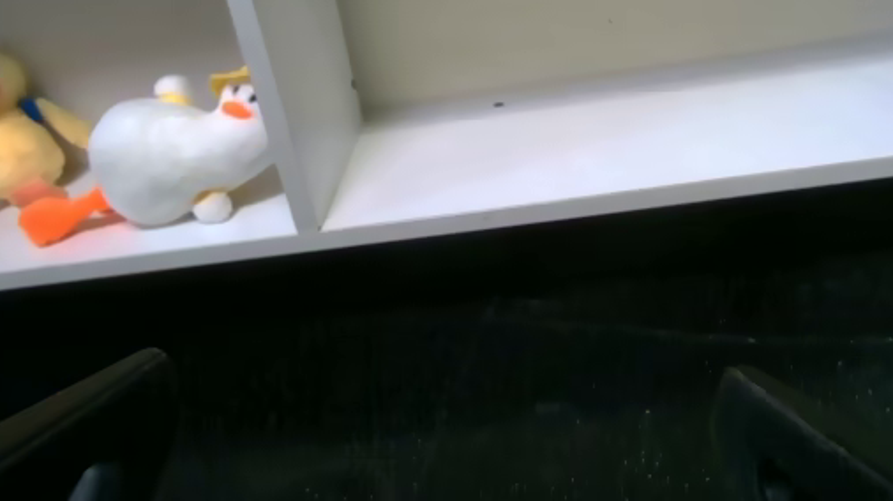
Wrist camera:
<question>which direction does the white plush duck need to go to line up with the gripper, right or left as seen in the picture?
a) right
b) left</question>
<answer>a</answer>
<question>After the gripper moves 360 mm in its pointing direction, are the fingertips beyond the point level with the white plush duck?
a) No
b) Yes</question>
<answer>b</answer>
